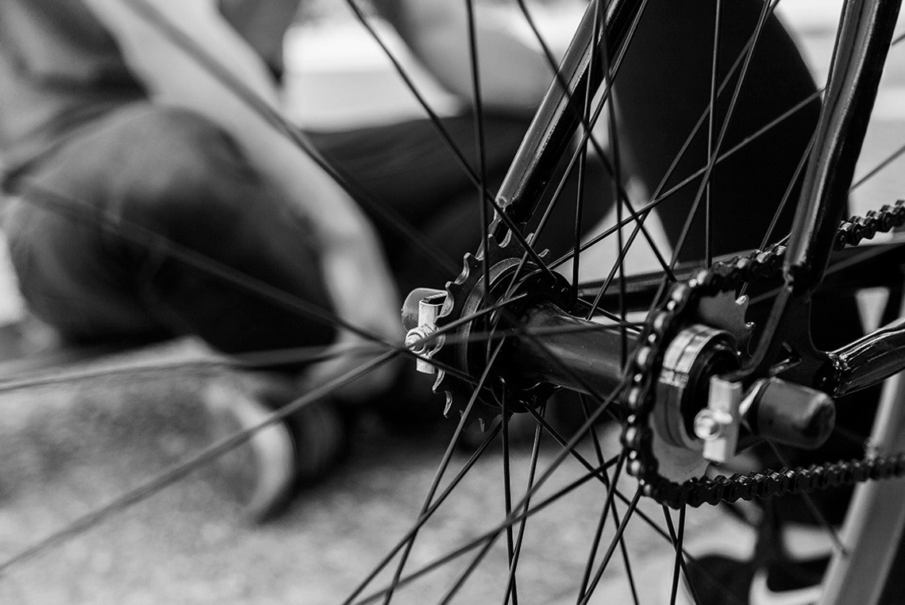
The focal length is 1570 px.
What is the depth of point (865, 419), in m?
1.185
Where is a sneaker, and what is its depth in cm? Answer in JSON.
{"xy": [270, 445], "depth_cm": 144.4}
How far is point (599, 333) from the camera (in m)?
0.867
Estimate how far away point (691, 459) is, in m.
0.858
